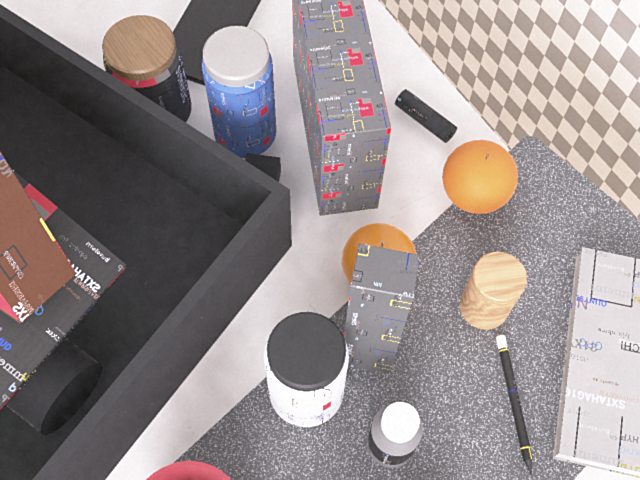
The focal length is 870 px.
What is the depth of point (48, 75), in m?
0.881
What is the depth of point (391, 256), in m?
0.644
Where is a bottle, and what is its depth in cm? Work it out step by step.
Location: (394, 434)
Endpoints: (371, 426), (418, 442)
Span in the image = sqrt((418 - 371)^2 + (442 - 426)^2) = 50 px
Real span: about 4.1 cm
Distance from the camera = focal length * real span / span in the image = 870 * 4.1 / 50 = 71.3 cm
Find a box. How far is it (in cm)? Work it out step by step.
Location: (379, 305)
Endpoints: (348, 303), (407, 314)
Span in the image = sqrt((407 - 348)^2 + (314 - 303)^2) = 60 px
Real span: about 4.6 cm
Distance from the camera = focal length * real span / span in the image = 870 * 4.6 / 60 = 66.7 cm
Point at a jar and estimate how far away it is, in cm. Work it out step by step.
Location: (306, 368)
Endpoints: (266, 369), (346, 369)
Span in the image = 346 - 266 = 80 px
Real span: about 6.4 cm
Distance from the camera = focal length * real span / span in the image = 870 * 6.4 / 80 = 69.6 cm
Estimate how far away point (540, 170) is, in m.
0.907
